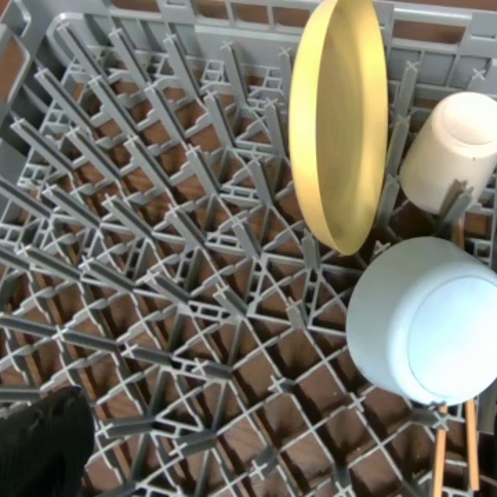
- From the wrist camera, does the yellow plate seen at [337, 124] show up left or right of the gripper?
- Confirmed: right.
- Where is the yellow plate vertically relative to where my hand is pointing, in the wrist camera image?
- It's 0.4 cm up.
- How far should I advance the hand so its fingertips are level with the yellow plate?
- Roughly 29.3 cm.
